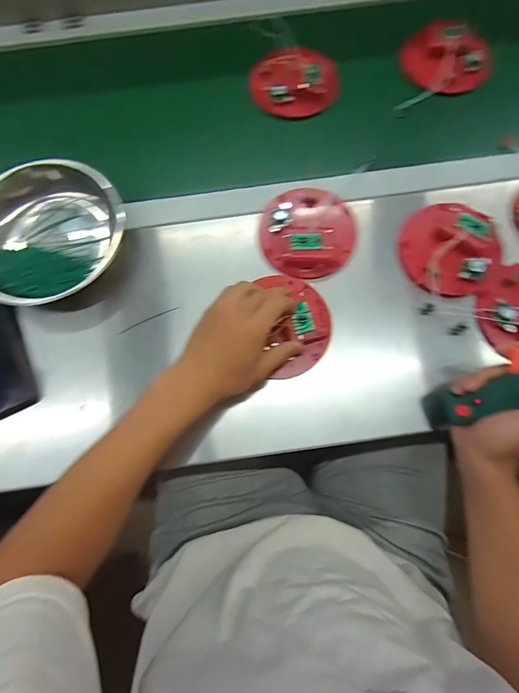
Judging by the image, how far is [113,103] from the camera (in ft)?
1.715

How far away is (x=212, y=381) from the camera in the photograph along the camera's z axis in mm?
353

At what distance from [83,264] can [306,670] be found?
46.3 centimetres

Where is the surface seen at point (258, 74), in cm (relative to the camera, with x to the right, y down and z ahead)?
(-0.1, -39.5, 51.9)

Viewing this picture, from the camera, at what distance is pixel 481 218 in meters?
0.426

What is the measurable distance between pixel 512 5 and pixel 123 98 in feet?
2.162

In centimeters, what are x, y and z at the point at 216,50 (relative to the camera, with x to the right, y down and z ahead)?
(-6.2, -42.2, 50.9)

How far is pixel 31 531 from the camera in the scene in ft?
0.996

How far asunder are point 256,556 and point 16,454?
30.7 cm

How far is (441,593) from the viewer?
47.8cm

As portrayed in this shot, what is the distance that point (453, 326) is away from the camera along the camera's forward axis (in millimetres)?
412

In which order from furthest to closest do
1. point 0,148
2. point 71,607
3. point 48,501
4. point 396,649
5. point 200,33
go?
point 0,148
point 200,33
point 48,501
point 396,649
point 71,607

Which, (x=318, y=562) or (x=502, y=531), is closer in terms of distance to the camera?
(x=502, y=531)

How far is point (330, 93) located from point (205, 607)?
0.654m

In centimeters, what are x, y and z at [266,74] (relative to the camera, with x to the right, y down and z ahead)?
(1.0, -39.5, 52.0)

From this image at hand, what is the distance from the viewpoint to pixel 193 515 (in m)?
0.492

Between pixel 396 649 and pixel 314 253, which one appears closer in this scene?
pixel 396 649

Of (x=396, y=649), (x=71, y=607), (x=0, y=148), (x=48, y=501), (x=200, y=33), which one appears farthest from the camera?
(x=0, y=148)

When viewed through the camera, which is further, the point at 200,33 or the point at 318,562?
the point at 200,33

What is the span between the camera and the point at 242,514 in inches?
20.10

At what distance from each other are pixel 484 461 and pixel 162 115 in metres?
0.622

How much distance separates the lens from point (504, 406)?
335mm

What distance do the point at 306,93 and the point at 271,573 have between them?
62.1 centimetres
